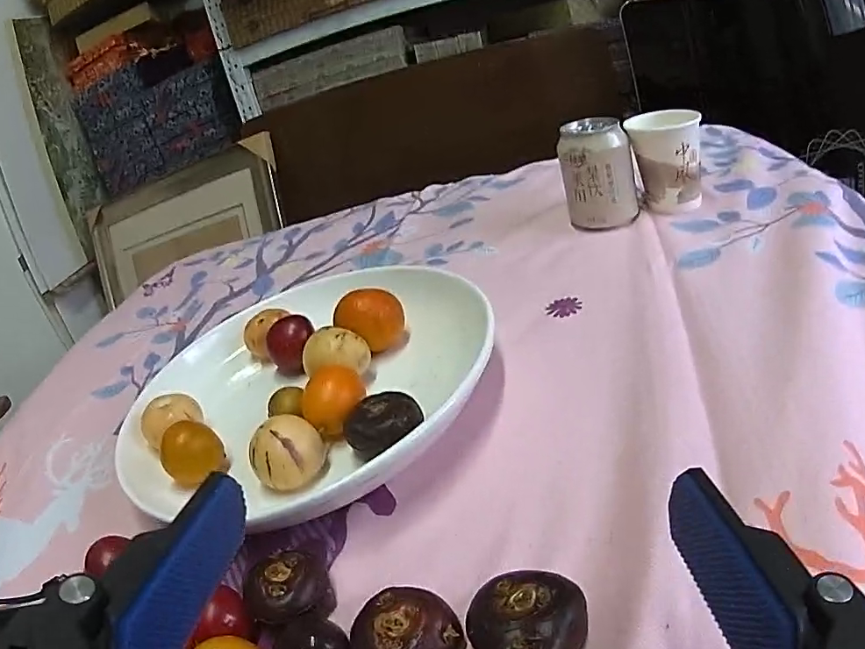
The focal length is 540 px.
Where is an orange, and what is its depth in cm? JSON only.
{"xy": [375, 314], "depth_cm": 34.2}
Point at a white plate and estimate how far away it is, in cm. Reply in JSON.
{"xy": [443, 357], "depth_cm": 33.2}
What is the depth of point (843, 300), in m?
0.267
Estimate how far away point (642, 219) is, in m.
0.458
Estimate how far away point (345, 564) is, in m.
0.224
